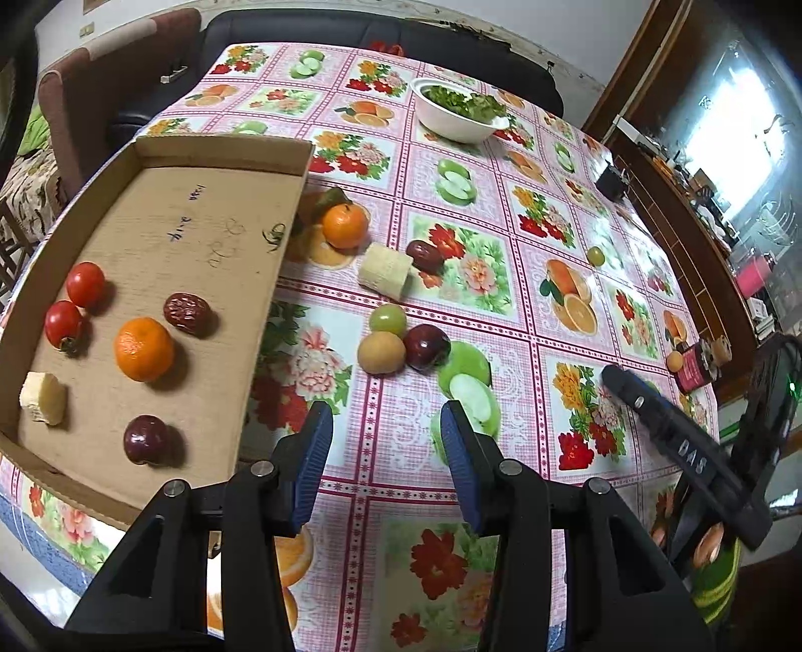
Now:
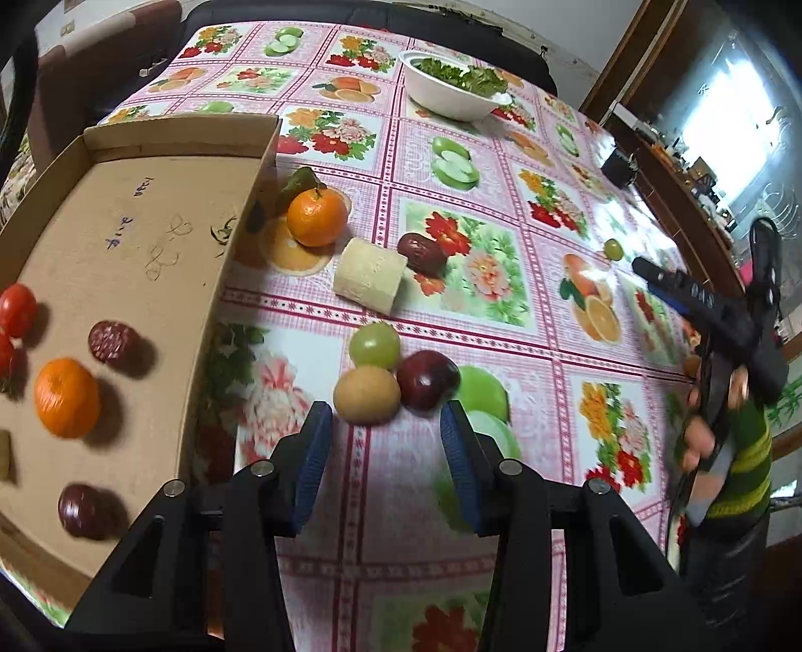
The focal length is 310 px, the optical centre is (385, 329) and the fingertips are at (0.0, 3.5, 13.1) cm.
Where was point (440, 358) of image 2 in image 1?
[437, 333]
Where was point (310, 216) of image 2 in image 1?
[340, 225]
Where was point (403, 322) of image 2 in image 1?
[409, 306]
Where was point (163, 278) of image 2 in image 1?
[223, 266]
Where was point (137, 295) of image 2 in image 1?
[201, 278]
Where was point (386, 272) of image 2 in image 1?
[397, 269]
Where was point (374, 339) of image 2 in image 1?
[387, 315]
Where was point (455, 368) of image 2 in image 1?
[448, 341]
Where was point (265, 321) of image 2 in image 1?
[306, 301]
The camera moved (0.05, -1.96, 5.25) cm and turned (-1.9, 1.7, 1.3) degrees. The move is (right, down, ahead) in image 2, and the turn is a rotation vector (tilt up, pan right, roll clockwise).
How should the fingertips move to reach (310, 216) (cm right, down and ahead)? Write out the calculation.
In image 1: (340, 225)
Lens distortion: too large to triangulate
Depth ≈ 15.1 cm
Right of the camera ≈ -4.0 cm
Down from the camera ≈ -5.9 cm
Offset = (right, down, depth) − fingertips = (-4.0, -5.9, 15.1) − (0.0, 3.5, 13.1) = (-4.0, -9.4, 2.0) cm
Between the fingers? no
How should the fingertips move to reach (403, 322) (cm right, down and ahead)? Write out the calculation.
In image 1: (409, 306)
Lens distortion: small
Corrected for the turn = (409, 306) rotated by (1.9, -1.7, -1.3) degrees = (399, 295)
Parallax in y = 295 − 322 = -27 px
Pixels from centre = 295 − 329 = -34 px
Depth = (focal length × move down − pixels from centre × move ahead) / parallax = (310 × (-1.96) − (-34) × 5.25) / (-27) = (-607.6 − (-178.5)) / (-27) = -429.1 / (-27) = 15.9 cm
Right of the camera = (x − centre x) × depth / focal length = (403 − 385) × 15.9 / 310 = 0.9 cm
Down from the camera = (y − centre y) × depth / focal length = (322 − 329) × 15.9 / 310 = -0.4 cm
Offset = (right, down, depth) − fingertips = (0.9, -0.4, 15.9) − (0.0, 3.5, 13.1) = (0.9, -3.9, 2.8) cm
Between the fingers? no
